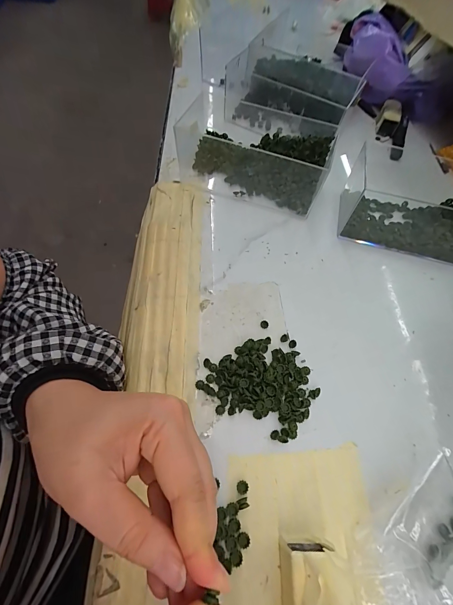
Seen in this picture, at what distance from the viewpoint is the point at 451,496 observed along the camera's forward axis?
8.68 inches

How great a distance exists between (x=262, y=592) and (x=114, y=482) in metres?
0.141

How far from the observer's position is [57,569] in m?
0.273

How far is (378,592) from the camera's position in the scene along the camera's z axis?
0.610ft

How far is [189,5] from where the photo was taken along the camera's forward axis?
606mm

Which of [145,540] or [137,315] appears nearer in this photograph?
[145,540]

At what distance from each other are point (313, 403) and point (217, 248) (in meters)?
0.190

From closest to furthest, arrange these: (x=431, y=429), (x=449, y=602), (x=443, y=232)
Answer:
(x=449, y=602) → (x=431, y=429) → (x=443, y=232)

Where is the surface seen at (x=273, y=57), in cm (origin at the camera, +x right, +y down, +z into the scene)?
(7.5, -39.5, 45.5)

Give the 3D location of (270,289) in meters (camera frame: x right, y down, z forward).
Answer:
(0.047, -0.014, 0.304)

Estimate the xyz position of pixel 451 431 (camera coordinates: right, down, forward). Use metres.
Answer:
(0.196, 0.112, 0.246)

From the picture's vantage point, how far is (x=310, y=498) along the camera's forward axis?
216mm

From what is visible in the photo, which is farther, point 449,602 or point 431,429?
point 431,429

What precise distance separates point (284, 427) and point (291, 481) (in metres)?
0.039

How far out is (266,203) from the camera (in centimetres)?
36.1

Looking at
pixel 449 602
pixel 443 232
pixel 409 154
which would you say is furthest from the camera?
pixel 409 154

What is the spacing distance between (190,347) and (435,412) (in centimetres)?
22.9

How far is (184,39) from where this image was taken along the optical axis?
54.2 centimetres

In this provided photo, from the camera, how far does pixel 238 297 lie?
0.296m

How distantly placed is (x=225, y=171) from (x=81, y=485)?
1.192 ft

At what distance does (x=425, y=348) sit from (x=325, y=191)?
0.222 metres

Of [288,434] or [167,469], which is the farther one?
[288,434]

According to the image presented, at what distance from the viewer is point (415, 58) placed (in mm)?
422
